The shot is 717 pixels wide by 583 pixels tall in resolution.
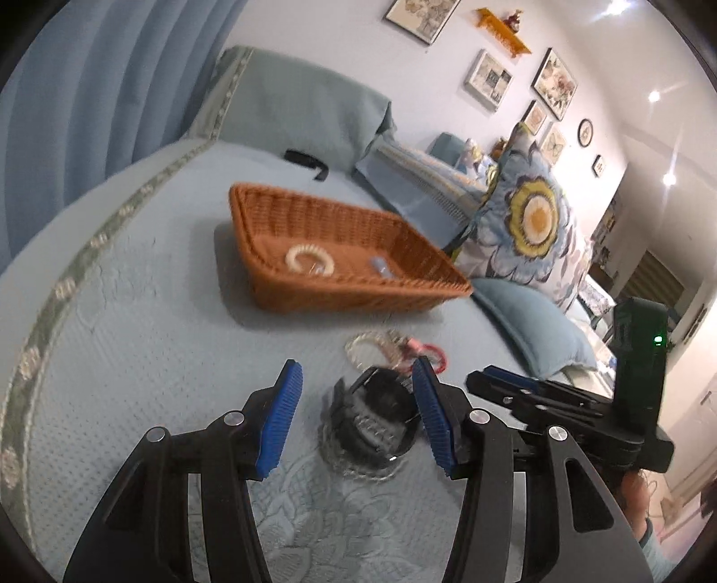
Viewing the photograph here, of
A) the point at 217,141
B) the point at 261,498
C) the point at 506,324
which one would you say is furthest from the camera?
the point at 217,141

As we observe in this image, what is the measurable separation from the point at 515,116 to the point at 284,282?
1.975m

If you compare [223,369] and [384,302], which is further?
[384,302]

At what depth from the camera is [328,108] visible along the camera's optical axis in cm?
96.2

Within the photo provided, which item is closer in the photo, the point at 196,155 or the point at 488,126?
the point at 196,155

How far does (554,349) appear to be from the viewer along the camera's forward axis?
0.421 meters

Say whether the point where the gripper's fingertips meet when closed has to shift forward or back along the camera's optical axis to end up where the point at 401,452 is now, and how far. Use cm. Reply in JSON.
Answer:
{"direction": "forward", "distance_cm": 2.5}

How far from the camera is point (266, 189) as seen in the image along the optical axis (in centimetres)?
30.7

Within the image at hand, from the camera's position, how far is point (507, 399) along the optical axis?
0.160 metres

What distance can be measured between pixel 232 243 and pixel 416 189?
629 mm

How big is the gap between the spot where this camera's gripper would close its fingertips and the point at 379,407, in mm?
80

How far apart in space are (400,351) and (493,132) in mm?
1767

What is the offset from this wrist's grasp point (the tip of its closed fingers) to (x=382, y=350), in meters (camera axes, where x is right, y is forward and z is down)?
(0.024, 0.133, 0.017)

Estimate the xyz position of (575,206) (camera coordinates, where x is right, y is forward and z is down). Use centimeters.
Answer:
(216.9, 200.8, -90.4)

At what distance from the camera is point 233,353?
0.189 meters

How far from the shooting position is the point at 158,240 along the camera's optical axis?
24.5cm

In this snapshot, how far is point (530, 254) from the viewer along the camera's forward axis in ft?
1.688

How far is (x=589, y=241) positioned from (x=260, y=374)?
1169 mm

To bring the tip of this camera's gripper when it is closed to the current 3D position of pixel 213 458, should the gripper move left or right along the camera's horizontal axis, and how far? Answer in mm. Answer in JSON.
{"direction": "left", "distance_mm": 38}

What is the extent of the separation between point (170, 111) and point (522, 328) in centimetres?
118.0

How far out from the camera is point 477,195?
62.6 centimetres

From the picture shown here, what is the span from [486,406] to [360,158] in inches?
44.10

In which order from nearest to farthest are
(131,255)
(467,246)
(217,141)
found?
1. (131,255)
2. (467,246)
3. (217,141)

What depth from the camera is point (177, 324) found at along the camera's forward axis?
182 mm

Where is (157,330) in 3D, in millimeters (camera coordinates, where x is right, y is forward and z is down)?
(-152, 168, 26)

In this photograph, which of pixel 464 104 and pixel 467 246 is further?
pixel 464 104

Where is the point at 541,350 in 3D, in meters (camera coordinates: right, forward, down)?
(0.329, 0.409, 0.096)
